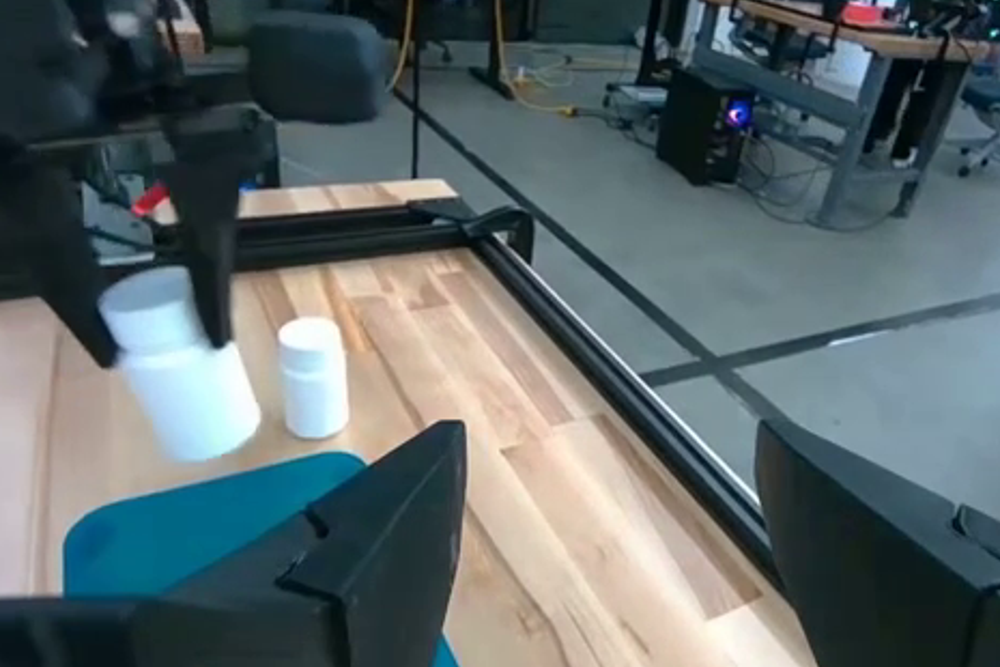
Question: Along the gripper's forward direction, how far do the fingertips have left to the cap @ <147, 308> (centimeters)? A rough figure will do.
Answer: 14

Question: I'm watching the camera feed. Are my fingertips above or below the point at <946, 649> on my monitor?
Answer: above

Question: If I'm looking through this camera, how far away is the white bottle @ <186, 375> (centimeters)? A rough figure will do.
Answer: 26

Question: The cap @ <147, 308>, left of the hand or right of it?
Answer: left

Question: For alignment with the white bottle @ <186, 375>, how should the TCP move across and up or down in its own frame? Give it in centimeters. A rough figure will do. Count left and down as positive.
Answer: [15, 5]

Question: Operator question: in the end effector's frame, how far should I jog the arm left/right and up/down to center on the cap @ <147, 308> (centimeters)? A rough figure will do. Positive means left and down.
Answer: [16, 2]

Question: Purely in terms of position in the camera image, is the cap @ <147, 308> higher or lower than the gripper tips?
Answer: higher

